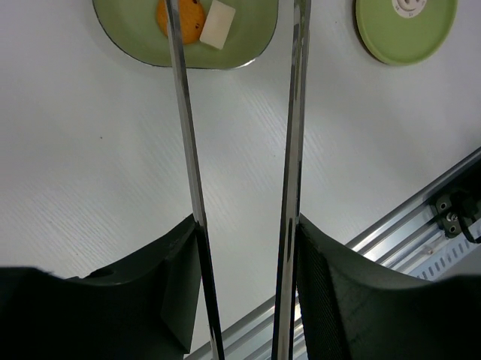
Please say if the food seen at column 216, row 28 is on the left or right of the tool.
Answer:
left
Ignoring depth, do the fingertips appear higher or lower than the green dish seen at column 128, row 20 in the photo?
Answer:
lower
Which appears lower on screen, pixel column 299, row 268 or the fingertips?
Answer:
pixel column 299, row 268
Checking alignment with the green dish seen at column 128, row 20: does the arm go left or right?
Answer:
left
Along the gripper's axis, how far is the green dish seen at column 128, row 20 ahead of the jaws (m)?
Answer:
0.173
